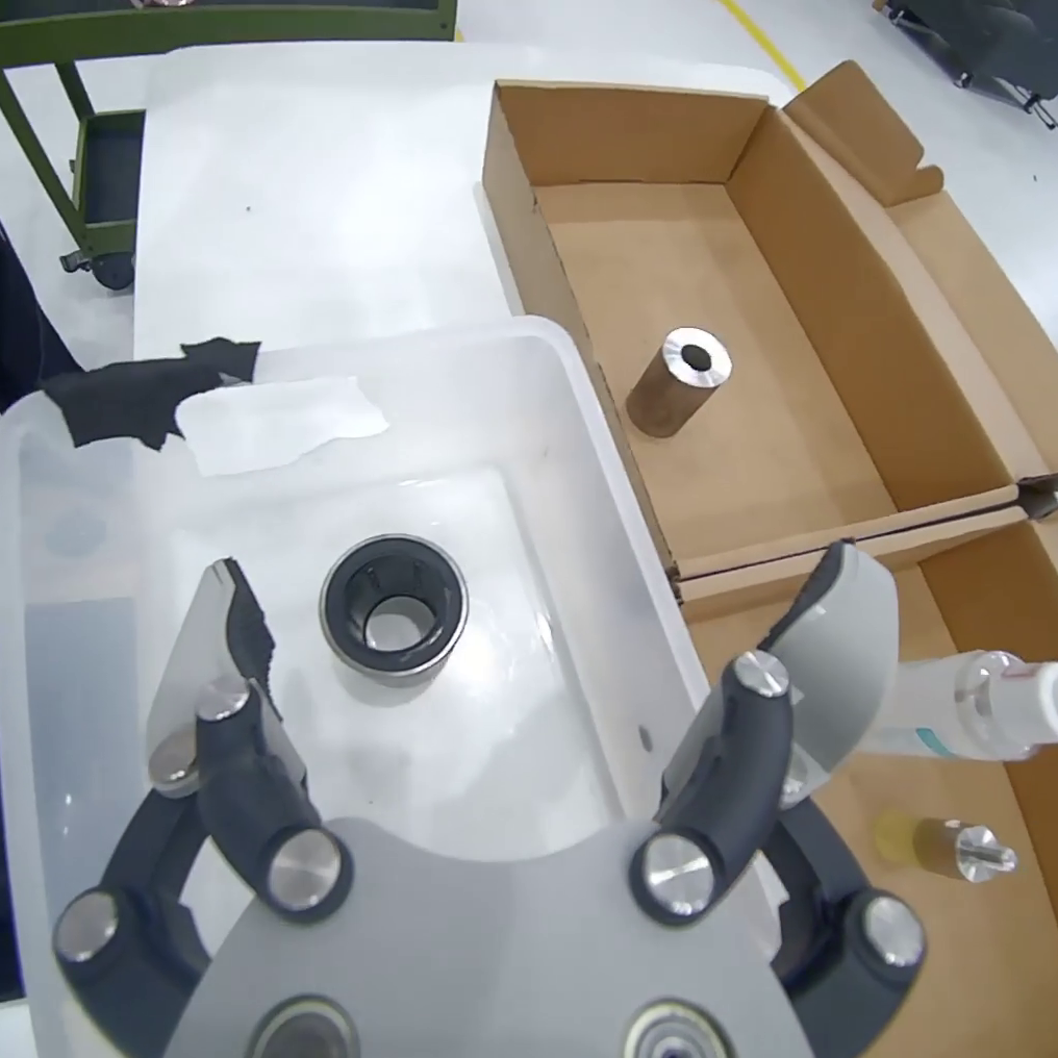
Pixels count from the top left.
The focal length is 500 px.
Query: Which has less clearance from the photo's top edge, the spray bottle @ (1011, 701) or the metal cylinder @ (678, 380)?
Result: The metal cylinder.
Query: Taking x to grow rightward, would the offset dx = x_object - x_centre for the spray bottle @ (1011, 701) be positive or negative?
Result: Positive.
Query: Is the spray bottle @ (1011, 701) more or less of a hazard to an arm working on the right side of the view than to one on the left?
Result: More.
